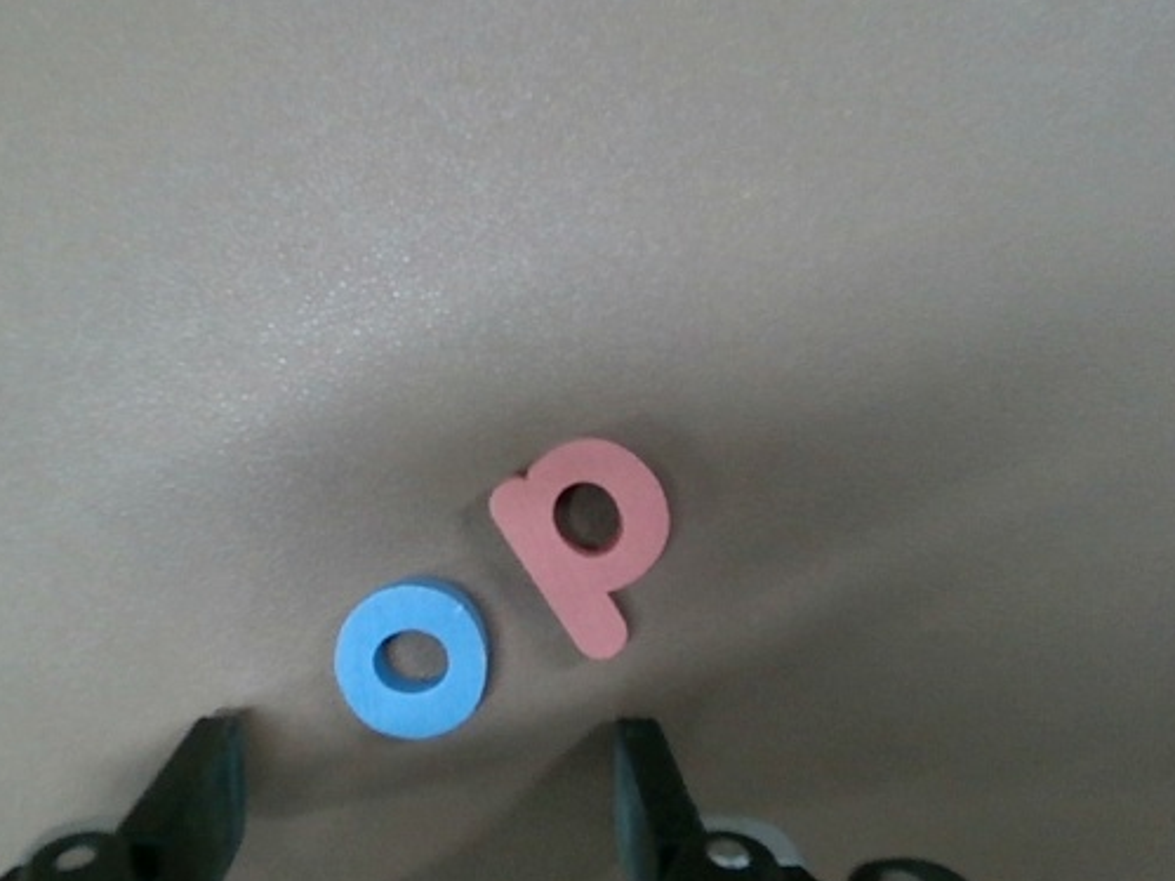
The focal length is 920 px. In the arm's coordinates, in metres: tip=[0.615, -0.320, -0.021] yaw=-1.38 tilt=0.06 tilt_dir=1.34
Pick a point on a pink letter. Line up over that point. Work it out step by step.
Pink letter: pixel (578, 580)
Where the gripper would land: (425, 758)
Error right in the picture ≈ 0.027 m
Error up in the picture ≈ 0.035 m
Picture right, in the arm's axes = (cos(yaw), sin(yaw)) = (cos(-1.38), sin(-1.38)) = (0.190, -0.982)
Picture up, in the arm's axes = (-sin(yaw), cos(yaw)) = (0.982, 0.190)
Move = error right × picture right + error up × picture up = 0.027 × (0.190, -0.982) + 0.035 × (0.982, 0.190) = (0.040, -0.020) m
Goal = tip + move = (0.615, -0.320) + (0.040, -0.020) = (0.655, -0.340) m
Length of the move = √(0.040² + (-0.020)²) = 0.045 m
Already lined up (within 0.02 m)? 0.045 ≥ 0.02, so no
